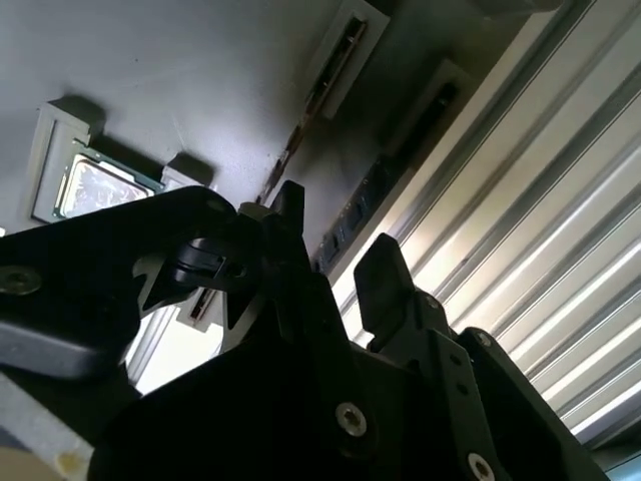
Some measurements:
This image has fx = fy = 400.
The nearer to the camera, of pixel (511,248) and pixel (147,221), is pixel (147,221).
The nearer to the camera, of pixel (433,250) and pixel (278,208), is pixel (278,208).
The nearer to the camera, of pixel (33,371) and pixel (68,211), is pixel (33,371).
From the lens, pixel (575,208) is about one hundred seventy-nine millimetres away.
